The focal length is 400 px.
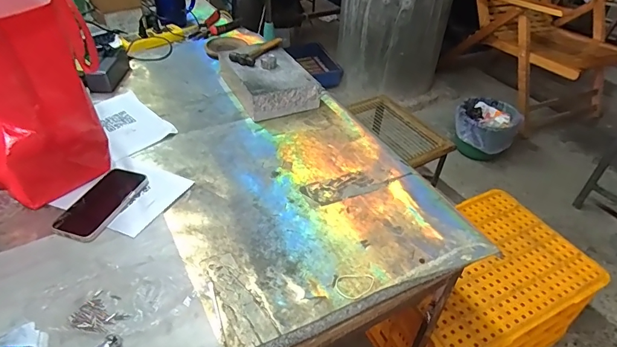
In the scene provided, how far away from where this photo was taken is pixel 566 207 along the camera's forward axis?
1.371m

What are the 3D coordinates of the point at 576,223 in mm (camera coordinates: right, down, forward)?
(883, 166, 1319)

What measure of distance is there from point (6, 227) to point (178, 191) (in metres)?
0.239

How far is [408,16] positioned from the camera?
150.4 cm

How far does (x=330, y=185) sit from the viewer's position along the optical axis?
2.221ft

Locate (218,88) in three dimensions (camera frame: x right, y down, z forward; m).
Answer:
(-0.202, -0.190, 0.898)

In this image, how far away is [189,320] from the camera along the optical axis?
0.484 meters

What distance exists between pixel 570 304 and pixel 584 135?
1.049 metres

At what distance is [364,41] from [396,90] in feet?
0.840

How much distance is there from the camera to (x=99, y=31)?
945mm

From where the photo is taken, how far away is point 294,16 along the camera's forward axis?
6.586 feet

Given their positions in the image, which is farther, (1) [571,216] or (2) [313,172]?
(1) [571,216]

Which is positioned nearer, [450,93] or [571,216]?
[571,216]

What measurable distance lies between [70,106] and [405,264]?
1.718 feet

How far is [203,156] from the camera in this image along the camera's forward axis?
2.368ft

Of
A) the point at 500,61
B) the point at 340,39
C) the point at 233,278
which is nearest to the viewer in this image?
the point at 233,278

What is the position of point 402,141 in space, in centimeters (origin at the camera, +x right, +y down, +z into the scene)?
(37.7, -12.7, 160.8)

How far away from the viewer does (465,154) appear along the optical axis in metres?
1.550

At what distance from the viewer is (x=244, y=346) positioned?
18.38 inches

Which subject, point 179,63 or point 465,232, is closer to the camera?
point 465,232

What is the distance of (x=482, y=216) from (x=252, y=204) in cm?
66.1

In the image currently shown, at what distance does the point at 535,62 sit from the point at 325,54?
95.7 cm

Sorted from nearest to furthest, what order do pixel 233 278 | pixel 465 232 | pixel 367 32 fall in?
pixel 233 278
pixel 465 232
pixel 367 32
